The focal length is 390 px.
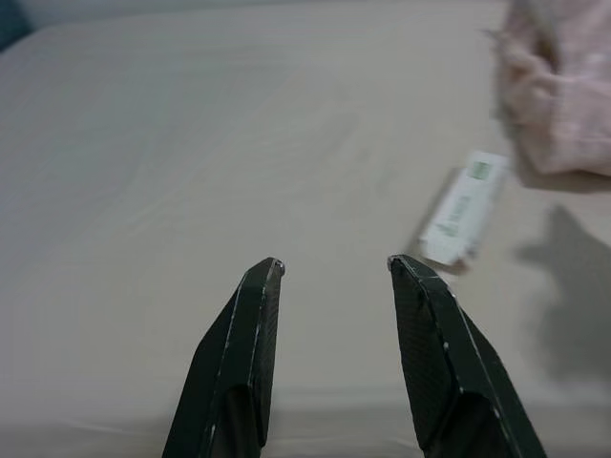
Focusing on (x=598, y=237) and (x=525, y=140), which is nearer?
(x=598, y=237)

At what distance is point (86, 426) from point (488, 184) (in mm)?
358

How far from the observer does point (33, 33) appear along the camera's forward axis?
814 mm

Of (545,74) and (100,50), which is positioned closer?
(545,74)

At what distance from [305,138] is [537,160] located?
242 mm

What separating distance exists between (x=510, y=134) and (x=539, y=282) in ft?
0.635

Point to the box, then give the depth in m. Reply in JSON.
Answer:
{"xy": [465, 206], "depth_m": 0.310}

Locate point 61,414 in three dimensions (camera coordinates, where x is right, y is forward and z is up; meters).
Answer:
(-0.171, 0.268, -0.130)

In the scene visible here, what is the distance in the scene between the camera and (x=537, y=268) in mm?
309

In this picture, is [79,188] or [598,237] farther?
[79,188]

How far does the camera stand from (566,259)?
31.5cm

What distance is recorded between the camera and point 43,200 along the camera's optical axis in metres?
0.422

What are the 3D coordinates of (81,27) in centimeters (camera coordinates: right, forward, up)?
(-48.1, 81.9, 42.8)

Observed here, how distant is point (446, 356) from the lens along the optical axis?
0.229 feet

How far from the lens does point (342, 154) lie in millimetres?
426

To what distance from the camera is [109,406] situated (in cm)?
26.7

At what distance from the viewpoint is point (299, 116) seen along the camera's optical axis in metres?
0.489

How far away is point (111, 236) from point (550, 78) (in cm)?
44.8
